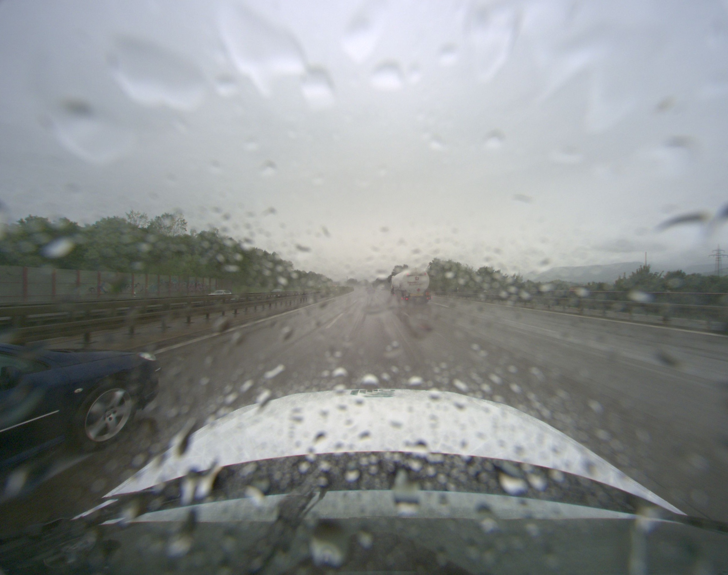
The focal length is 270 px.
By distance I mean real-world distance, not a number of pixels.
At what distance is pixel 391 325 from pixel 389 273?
14.3ft

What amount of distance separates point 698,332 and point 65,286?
42.2 m

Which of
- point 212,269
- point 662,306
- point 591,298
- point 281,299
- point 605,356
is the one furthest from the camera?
point 212,269

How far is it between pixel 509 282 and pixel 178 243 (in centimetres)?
7310

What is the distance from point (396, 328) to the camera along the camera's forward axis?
2318 cm

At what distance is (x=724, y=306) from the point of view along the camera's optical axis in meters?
9.40

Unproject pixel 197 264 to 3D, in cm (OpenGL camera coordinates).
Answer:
(-3617, 446, -5732)

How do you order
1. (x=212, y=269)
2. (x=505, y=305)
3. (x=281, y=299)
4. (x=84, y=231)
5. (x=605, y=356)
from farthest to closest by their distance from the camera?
1. (x=212, y=269)
2. (x=84, y=231)
3. (x=281, y=299)
4. (x=505, y=305)
5. (x=605, y=356)

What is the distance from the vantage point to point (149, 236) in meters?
62.7

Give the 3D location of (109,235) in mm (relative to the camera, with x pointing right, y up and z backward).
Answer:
(-56517, 10849, -59424)

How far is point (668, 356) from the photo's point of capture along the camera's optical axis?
5.67 m

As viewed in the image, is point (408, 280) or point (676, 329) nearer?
point (676, 329)

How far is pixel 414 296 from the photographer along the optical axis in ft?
76.3

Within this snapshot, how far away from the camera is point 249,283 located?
7928 centimetres

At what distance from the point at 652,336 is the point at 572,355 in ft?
13.8

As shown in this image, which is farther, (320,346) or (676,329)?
(676,329)

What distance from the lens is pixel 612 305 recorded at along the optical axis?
12.3m

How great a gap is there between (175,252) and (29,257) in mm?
24757

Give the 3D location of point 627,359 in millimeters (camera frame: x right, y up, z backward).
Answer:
(5309, -1496, -5601)

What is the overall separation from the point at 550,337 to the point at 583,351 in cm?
189

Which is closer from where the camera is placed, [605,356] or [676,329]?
[605,356]

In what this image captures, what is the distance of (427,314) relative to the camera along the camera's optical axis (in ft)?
75.6

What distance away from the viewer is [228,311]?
13494 mm
